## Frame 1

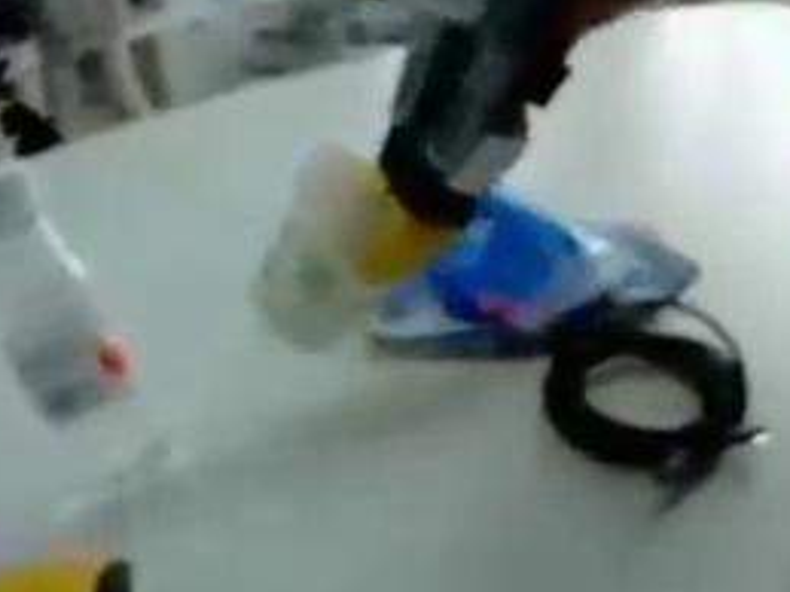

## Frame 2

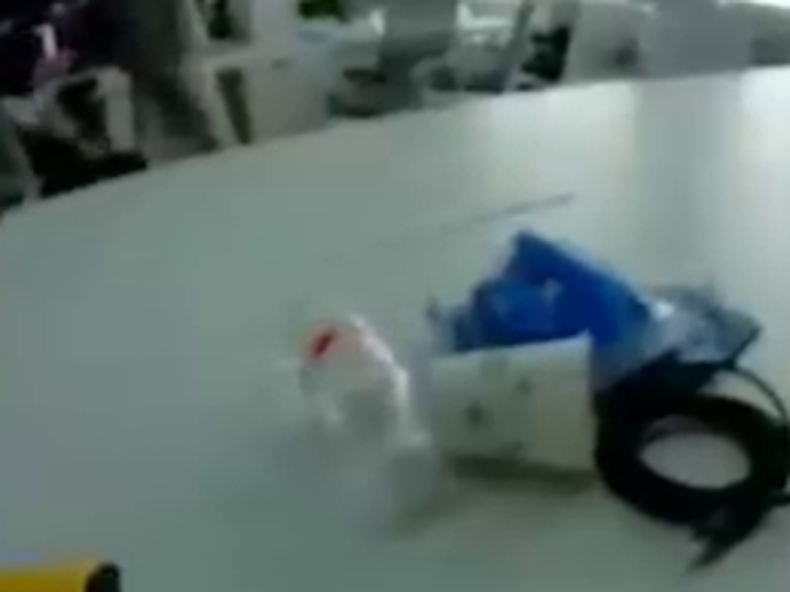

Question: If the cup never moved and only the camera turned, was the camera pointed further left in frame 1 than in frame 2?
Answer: no

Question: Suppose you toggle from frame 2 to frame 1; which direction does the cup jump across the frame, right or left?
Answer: left

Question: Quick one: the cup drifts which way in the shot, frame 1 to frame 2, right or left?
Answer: right

